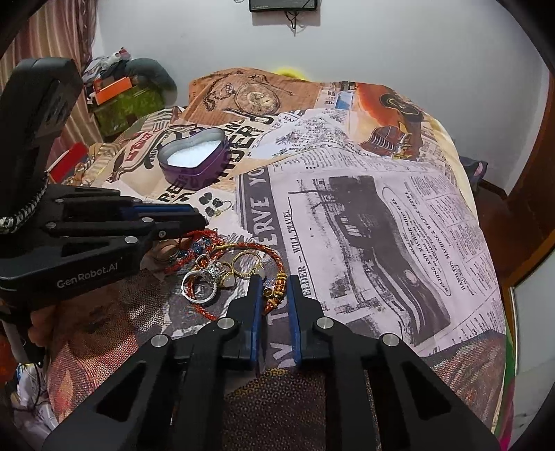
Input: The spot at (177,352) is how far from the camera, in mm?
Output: Approx. 64 millimeters
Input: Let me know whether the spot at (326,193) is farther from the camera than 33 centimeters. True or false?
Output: False
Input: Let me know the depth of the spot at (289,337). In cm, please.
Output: Approx. 9.7 centimeters
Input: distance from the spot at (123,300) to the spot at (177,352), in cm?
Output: Approx. 7.5 centimeters
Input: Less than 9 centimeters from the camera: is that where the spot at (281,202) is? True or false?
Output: False
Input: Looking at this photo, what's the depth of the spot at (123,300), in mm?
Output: Approx. 108 millimeters
